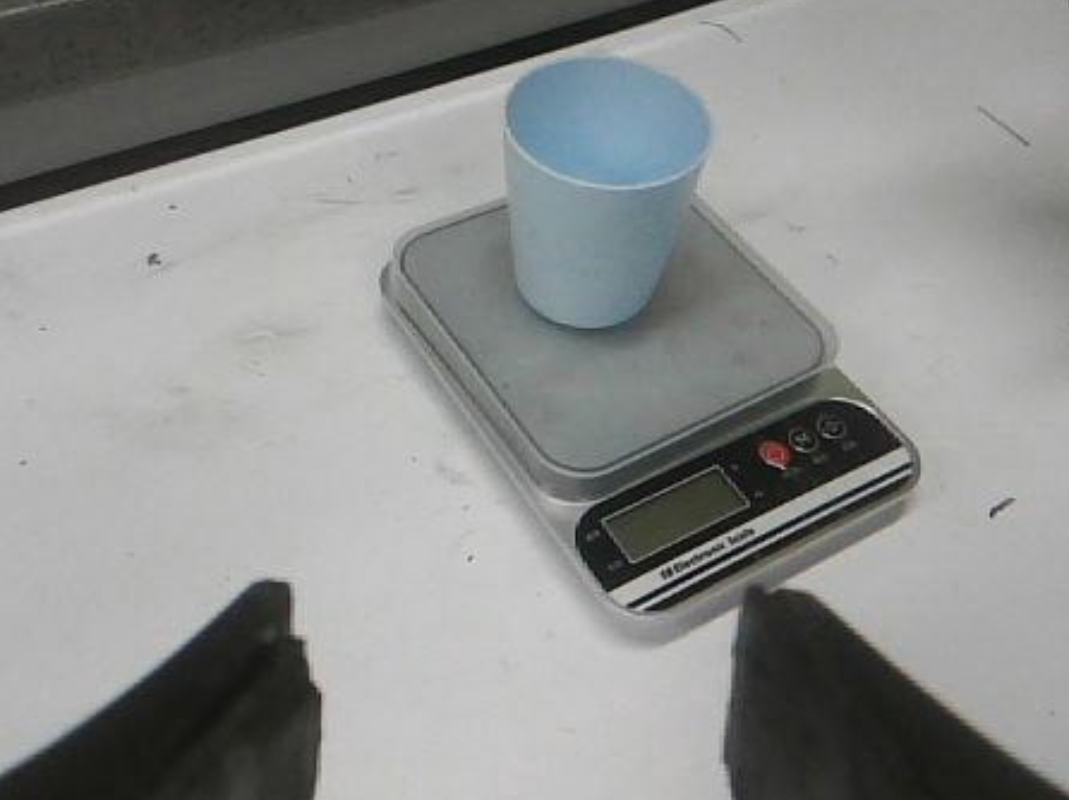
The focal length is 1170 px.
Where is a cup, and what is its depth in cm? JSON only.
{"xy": [610, 137], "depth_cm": 45.1}
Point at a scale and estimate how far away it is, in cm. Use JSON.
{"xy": [689, 444], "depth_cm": 44.0}
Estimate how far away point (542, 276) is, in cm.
44.2
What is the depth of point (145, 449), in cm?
45.6
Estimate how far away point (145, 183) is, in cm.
55.6
